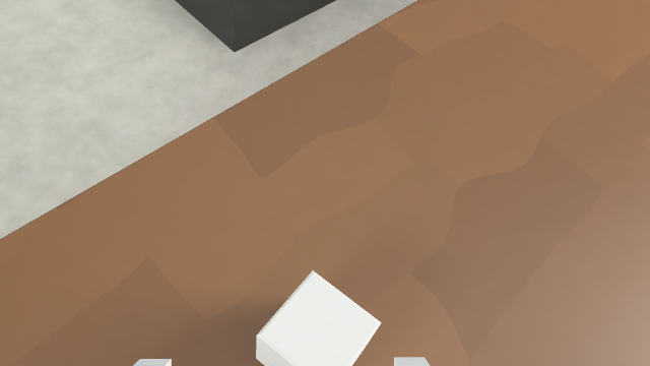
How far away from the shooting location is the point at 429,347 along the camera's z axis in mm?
288

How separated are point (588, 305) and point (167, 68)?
4.090ft

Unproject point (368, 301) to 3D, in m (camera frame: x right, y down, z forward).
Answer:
(0.026, 0.071, 0.299)

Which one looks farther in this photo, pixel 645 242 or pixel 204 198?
pixel 645 242

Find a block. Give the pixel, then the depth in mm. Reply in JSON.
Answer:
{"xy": [316, 328], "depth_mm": 242}

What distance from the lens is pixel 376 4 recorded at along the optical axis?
161.4 centimetres

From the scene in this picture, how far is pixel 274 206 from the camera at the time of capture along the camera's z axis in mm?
328

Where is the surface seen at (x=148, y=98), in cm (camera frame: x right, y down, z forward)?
(-45.2, -21.7, 127.7)

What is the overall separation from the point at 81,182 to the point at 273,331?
1023 mm

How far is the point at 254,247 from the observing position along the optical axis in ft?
1.017

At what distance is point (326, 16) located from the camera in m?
1.548

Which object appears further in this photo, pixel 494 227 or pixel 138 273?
pixel 494 227

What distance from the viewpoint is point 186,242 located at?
30.6 centimetres

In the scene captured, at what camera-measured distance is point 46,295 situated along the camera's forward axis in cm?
27.8

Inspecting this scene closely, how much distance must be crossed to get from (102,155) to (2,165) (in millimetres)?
209

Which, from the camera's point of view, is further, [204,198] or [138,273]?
[204,198]

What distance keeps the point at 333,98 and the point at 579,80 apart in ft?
0.733

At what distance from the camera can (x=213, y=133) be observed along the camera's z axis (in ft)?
1.167
